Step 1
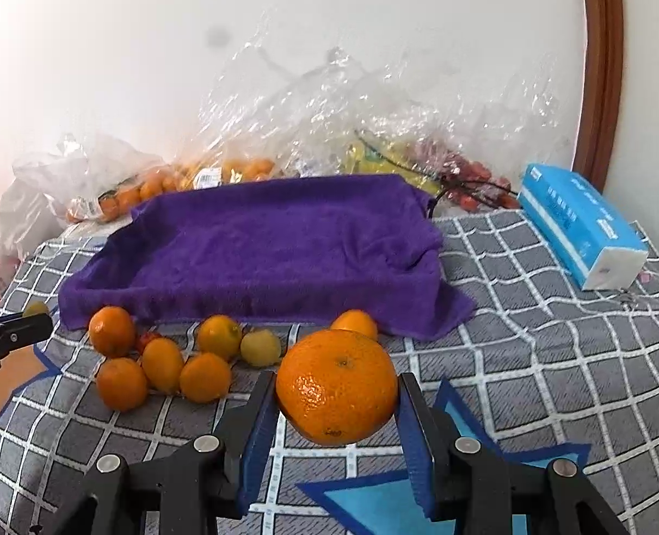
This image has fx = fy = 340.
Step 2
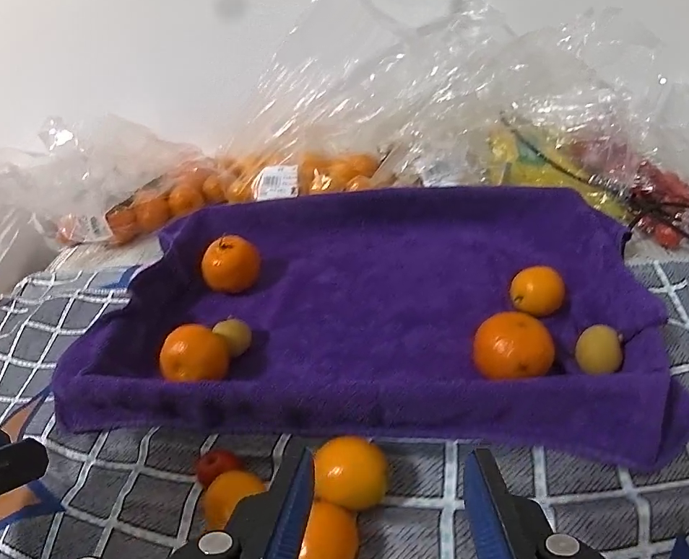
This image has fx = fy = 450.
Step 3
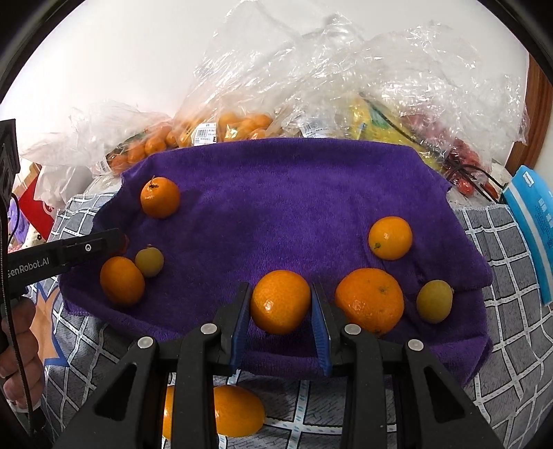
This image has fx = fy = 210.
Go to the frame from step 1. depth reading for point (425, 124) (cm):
38.3
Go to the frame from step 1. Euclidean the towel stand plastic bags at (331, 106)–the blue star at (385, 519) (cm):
46.5
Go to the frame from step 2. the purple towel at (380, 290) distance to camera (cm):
30.5
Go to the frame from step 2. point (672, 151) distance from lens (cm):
31.6
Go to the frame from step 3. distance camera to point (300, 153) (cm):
21.6
